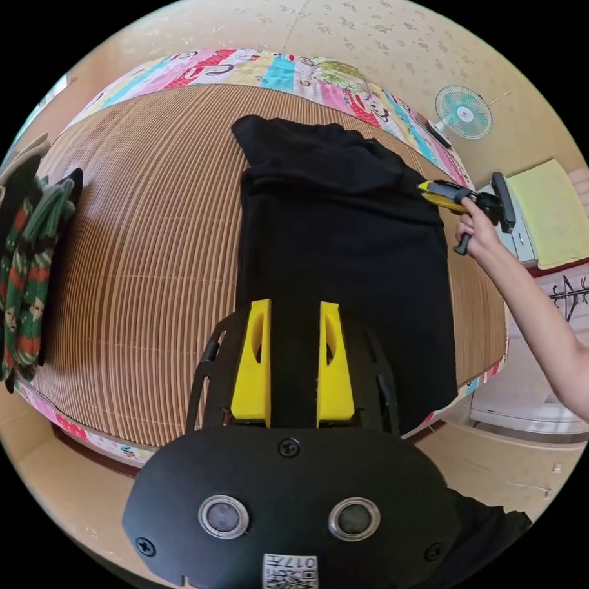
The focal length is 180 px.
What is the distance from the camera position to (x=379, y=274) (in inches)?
13.05

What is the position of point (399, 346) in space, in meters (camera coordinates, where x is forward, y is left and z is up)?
(0.315, -0.208, -0.100)

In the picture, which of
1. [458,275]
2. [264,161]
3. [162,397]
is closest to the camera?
[162,397]

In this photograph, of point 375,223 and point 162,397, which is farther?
point 375,223

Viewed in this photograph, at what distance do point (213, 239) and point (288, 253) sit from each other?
4.83 inches

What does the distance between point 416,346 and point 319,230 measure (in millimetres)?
313

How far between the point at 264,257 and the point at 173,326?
0.171 metres

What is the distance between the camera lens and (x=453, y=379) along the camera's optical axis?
1.123 ft

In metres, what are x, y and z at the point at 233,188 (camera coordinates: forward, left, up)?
(0.285, 0.109, 0.190)

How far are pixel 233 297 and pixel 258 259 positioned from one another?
0.230ft

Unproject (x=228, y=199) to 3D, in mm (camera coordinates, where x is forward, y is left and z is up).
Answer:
(279, 114, 166)

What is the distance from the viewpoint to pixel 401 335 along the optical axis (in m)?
0.321

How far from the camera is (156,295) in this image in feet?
0.727

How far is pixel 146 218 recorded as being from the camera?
0.229m

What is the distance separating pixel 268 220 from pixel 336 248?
0.129 meters

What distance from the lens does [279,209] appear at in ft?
0.977

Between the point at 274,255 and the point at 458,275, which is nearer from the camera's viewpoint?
the point at 274,255

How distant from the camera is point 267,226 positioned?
11.29 inches

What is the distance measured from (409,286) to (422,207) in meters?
0.251

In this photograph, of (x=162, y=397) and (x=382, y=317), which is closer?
(x=162, y=397)

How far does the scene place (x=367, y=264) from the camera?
1.078ft

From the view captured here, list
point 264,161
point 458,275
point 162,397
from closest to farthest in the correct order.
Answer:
point 162,397 → point 264,161 → point 458,275

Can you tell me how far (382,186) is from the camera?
36.3cm
